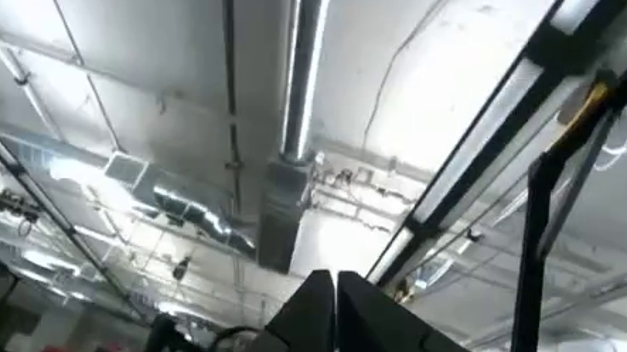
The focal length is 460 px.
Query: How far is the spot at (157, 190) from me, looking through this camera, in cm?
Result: That's 282.1 cm.
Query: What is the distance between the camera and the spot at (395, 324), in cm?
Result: Estimated at 7.6 cm.
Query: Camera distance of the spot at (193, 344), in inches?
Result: Around 48.3 in.
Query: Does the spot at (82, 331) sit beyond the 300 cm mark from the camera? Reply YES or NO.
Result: YES
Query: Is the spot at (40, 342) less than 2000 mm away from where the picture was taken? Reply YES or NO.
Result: NO
